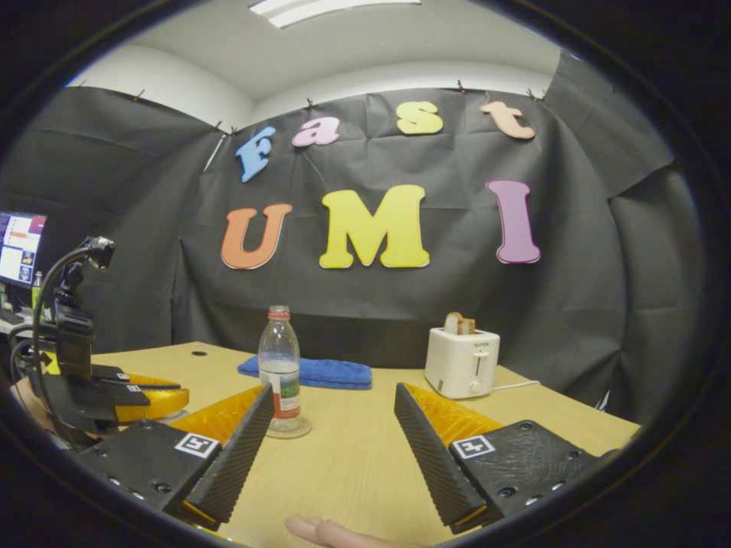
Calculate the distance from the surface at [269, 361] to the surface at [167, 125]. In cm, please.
171.9 centimetres
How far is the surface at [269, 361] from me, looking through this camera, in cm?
30.5 centimetres
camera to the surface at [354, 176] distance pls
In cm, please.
85.7 centimetres
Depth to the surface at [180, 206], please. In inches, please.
39.5 inches
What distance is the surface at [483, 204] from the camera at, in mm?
675 millimetres
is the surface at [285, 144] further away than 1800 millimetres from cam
no
